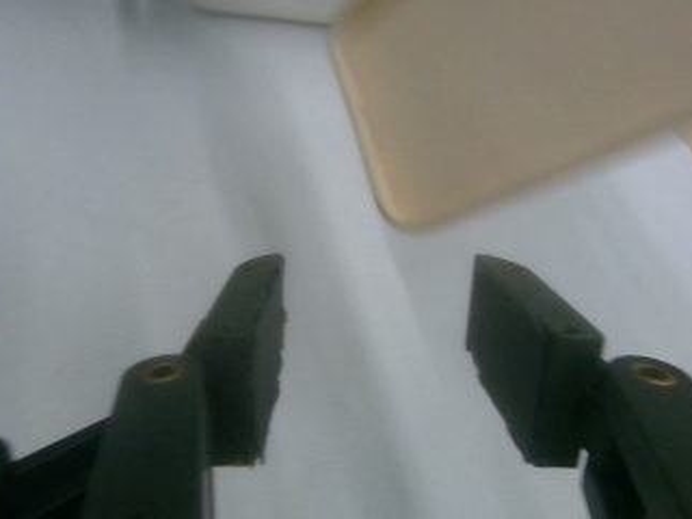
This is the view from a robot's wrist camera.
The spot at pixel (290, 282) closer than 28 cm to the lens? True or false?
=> True.
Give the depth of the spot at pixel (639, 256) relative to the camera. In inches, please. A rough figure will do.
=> 11
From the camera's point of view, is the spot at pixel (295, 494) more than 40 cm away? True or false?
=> False.
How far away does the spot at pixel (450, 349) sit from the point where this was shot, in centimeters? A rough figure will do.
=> 22
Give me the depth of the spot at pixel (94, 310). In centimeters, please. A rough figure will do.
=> 18
